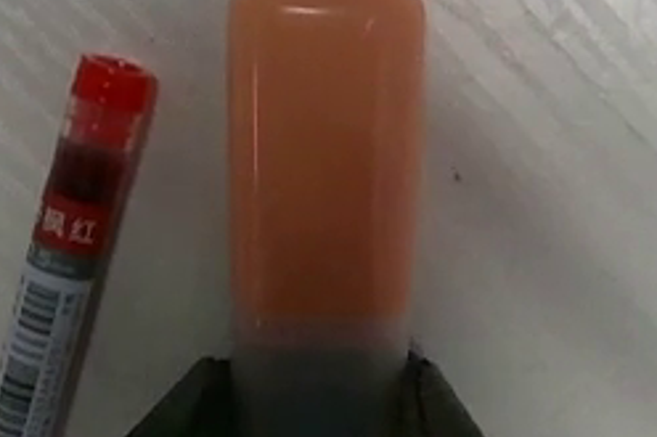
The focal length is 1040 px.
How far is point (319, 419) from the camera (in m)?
0.141
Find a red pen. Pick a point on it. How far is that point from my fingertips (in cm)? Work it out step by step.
Where the fingertips would meet: at (319, 385), depth ≈ 14.9 cm
Red pen: at (112, 96), depth ≈ 13.2 cm
Ahead = object depth − fingertip depth = 13.2 − 14.9 = -1.7 cm
Right of the fingertips ≈ -2.6 cm
Down from the fingertips ≈ -3.9 cm
Straight-line distance = √(ahead² + right² + down²) = √((-1.7)² + (-2.6)² + (-3.9)²) = 5.0 cm
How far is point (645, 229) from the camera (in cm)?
14.5
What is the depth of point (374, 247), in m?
0.134
